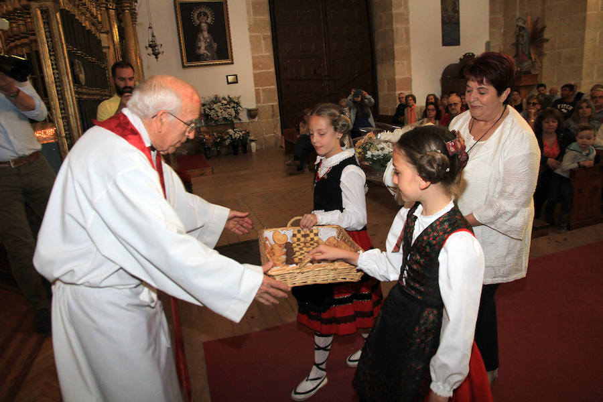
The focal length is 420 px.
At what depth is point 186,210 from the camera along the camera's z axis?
2.19 m

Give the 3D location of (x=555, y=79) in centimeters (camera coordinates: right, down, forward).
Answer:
(674, -322, 1118)

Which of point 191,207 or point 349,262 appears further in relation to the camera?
point 191,207

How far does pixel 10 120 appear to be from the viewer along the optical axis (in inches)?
116

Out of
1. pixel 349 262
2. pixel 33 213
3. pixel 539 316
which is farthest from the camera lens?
pixel 33 213

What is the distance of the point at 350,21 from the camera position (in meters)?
12.2

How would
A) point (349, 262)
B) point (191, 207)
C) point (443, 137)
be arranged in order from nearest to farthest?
point (443, 137)
point (349, 262)
point (191, 207)

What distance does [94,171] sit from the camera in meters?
1.49

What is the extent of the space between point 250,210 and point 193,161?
438cm

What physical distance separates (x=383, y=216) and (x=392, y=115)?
23.4 ft

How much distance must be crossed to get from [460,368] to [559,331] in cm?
181

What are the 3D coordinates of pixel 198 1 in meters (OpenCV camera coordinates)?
(-2.59, -5.04, 10.64)

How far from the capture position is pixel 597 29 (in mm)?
10172

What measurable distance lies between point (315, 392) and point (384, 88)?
36.6 feet

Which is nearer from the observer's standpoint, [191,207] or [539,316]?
[191,207]

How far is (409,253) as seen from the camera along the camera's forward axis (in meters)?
1.60

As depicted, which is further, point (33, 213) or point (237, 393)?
point (33, 213)

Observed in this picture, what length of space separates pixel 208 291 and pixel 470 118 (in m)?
1.58

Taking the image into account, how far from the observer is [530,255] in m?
4.06

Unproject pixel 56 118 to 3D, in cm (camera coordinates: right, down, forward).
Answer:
(-164, -55, 283)

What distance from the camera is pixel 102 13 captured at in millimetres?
5781

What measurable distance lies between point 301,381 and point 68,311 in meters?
1.32

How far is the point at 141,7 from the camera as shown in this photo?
10312 millimetres
